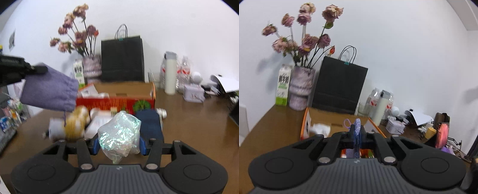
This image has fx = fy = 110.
Kindly provide the distance between the black paper bag at (122,58) and the white packet at (98,122). I need it in millimetres. Roughly is fine. Answer in JSON.
Answer: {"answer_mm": 455}
Judging by depth only, is the silver can at (161,113) nearer to the viewer than the surface at (127,76)? Answer in JSON.
Answer: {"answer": true}
Could you check which is nearer to the camera, the milk carton at (79,71) or the open cardboard box at (124,91)? Answer in JSON.
Answer: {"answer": "open cardboard box"}
